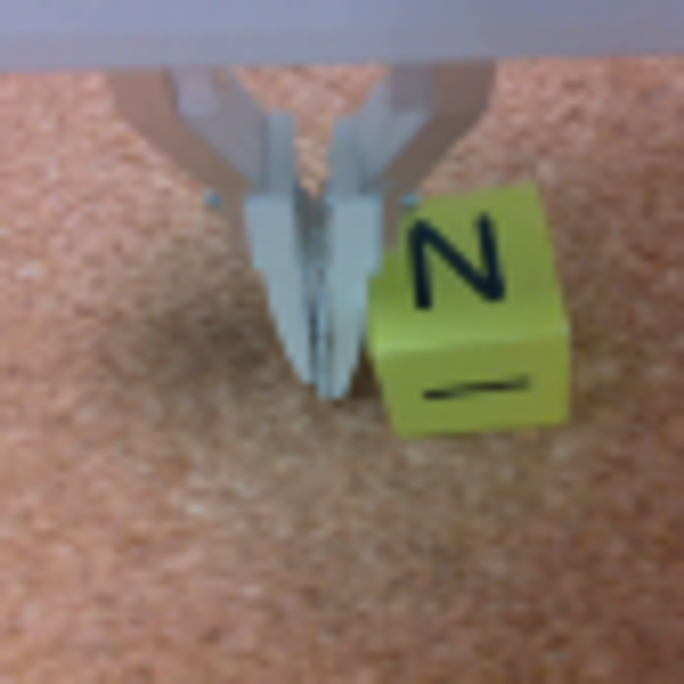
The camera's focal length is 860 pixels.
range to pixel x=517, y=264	22.0 centimeters
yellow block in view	Y
